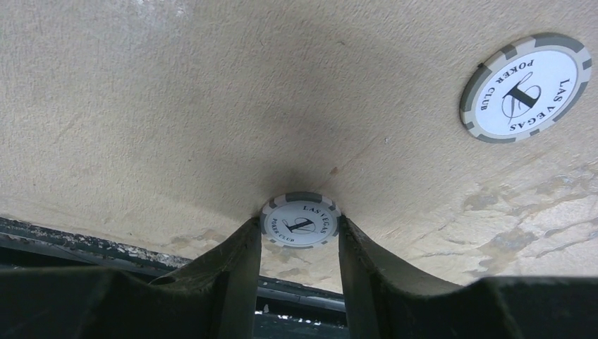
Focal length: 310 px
From the camera's viewpoint, the farther of the table at 176,106 and the spot at 46,265 is the spot at 46,265.
From where the picture was taken, the spot at 144,44 is about 92 mm away.
A string stretched from the spot at 46,265 to the spot at 273,150 would measure 157 mm.
Of the spot at 335,263 and the spot at 354,227, nearest the camera position is the spot at 354,227.
The distance between the lens and the white chip at 300,220 is 145 mm.
